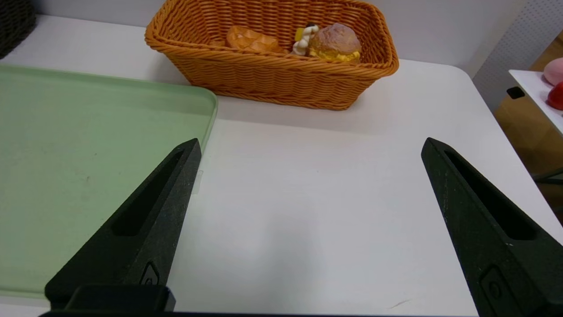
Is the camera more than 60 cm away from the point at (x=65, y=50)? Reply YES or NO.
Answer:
NO
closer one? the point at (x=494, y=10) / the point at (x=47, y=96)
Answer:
point at (x=47, y=96)
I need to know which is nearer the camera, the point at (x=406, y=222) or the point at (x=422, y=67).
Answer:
point at (x=406, y=222)
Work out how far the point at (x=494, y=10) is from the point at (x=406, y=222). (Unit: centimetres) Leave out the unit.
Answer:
40.7
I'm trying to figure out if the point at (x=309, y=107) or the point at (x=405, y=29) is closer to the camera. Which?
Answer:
point at (x=309, y=107)
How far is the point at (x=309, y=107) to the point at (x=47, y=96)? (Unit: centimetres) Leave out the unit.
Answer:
33.6
